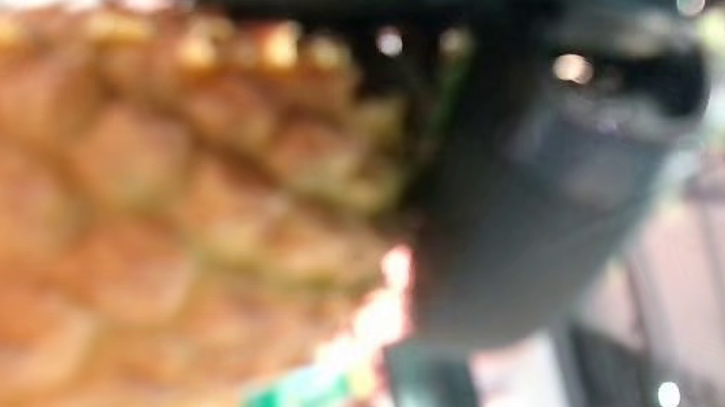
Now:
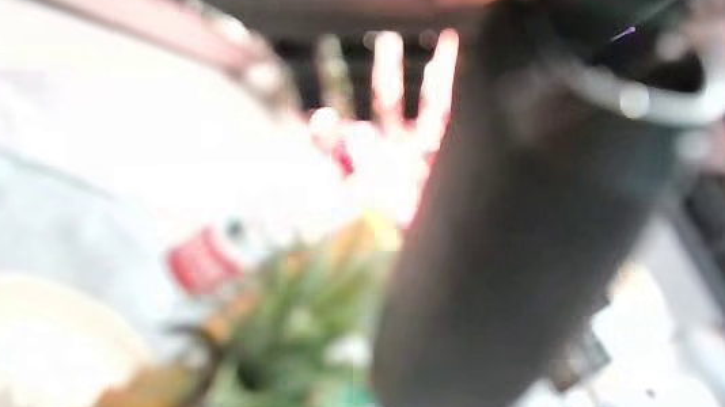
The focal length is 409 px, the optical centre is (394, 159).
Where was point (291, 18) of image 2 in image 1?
on the gripper
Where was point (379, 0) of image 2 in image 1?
on the gripper
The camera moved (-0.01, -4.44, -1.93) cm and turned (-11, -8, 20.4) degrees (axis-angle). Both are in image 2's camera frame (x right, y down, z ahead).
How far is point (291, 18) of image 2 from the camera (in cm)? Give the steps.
In image 1: it moves with the camera, so can't triangulate
Depth by eye: about 7.4 cm
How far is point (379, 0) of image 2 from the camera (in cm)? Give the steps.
In image 1: it moves with the camera, so can't triangulate
Depth by eye: about 6.5 cm
